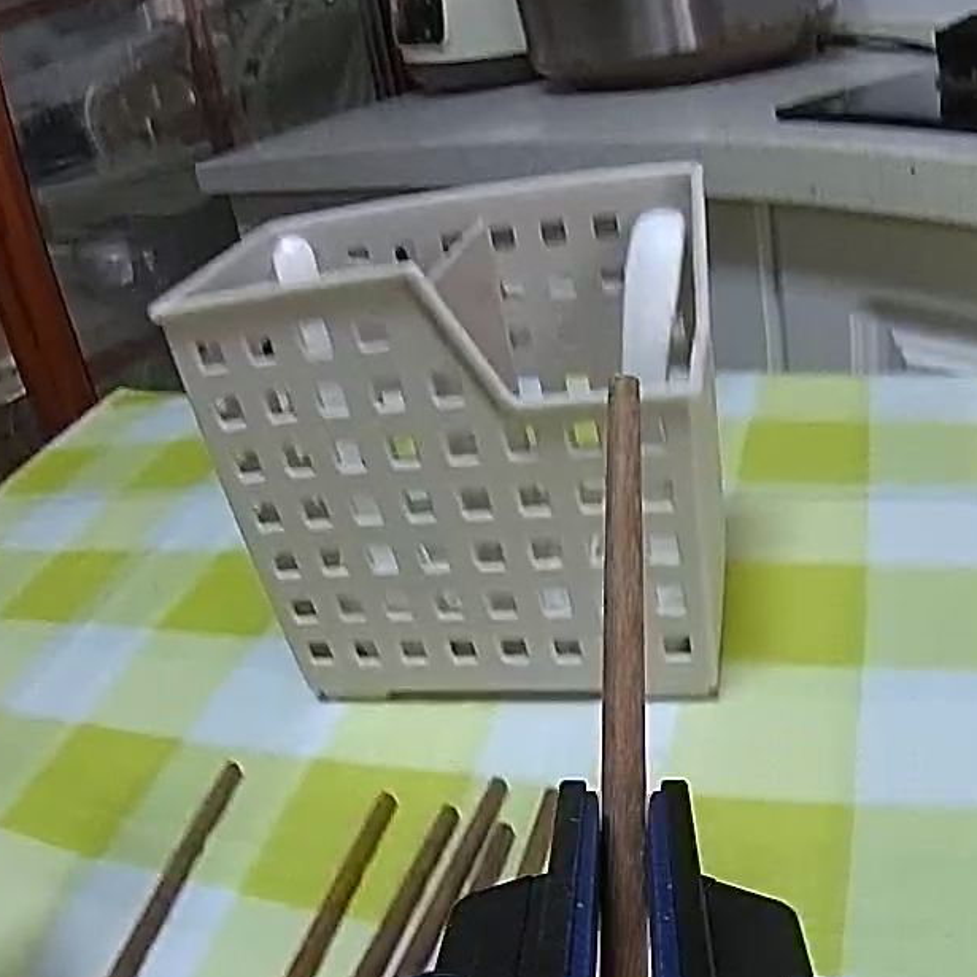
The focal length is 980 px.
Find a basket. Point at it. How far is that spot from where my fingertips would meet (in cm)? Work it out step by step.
Where the fingertips would meet: pixel (629, 847), depth ≈ 12.9 cm
Basket: pixel (458, 482), depth ≈ 27.0 cm
Ahead = object depth − fingertip depth = 27.0 − 12.9 = 14.1 cm
Right of the fingertips ≈ -4.6 cm
Down from the fingertips ≈ -6.3 cm
Distance = √(ahead² + right² + down²) = √(14.1² + (-4.6)² + (-6.3)²) = 16.1 cm
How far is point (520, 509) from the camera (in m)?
0.272
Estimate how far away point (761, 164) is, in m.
0.582
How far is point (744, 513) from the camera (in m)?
0.397
